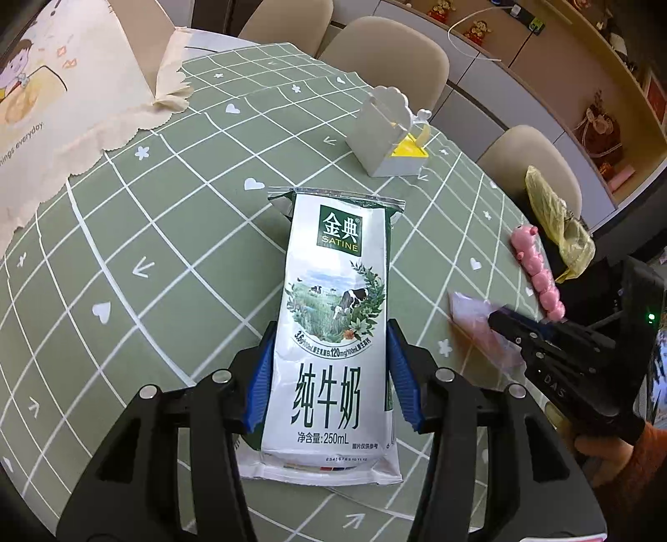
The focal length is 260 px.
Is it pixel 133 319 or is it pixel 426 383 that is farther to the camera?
pixel 133 319

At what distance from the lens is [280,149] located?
226 mm

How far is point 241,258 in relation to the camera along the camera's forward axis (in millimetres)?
169

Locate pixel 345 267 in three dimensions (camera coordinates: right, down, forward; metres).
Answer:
(0.007, 0.000, 0.125)

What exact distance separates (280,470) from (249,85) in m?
0.39

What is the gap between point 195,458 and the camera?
4.2 cm

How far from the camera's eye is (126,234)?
14.5 centimetres

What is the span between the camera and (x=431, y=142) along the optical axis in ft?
1.10

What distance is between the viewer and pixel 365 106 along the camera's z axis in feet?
0.66

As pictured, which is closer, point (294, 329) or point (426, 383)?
point (426, 383)

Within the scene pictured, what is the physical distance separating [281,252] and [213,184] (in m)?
0.08

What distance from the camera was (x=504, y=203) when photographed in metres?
0.34

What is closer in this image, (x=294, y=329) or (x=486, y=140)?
(x=294, y=329)

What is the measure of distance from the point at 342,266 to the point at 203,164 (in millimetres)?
162

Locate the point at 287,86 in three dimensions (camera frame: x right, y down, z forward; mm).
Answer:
(-60, -249, 289)

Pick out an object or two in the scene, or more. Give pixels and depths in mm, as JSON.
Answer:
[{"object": "milk carton", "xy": [336, 334], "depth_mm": 109}]

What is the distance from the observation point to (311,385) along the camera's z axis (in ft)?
0.32

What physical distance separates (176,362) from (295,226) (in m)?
0.11
